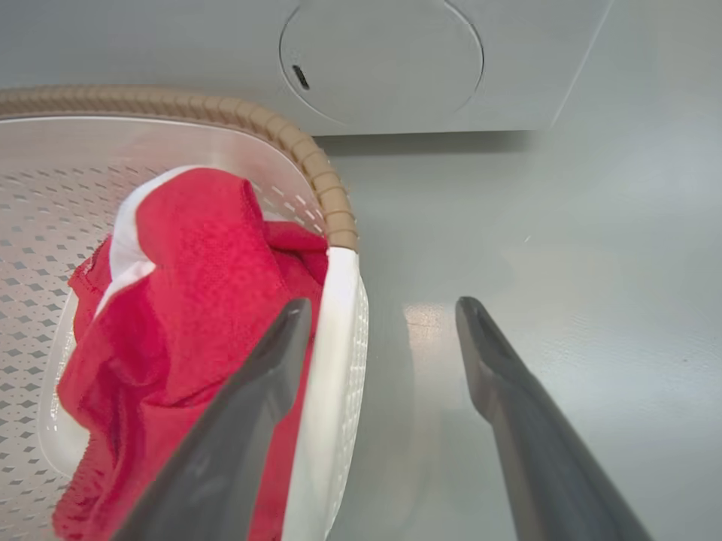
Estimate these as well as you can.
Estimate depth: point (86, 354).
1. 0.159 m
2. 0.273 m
1. 0.159 m
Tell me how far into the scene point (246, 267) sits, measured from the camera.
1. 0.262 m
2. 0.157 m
2. 0.157 m
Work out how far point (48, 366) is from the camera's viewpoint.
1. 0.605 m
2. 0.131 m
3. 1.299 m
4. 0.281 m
4. 0.281 m
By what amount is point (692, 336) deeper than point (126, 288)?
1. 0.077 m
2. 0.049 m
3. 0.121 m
2. 0.049 m
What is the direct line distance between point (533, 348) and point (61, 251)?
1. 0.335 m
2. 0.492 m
1. 0.335 m
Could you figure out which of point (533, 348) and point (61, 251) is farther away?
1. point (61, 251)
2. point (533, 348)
1. point (61, 251)
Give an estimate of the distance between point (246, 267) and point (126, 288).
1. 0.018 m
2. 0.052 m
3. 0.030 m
2. 0.052 m
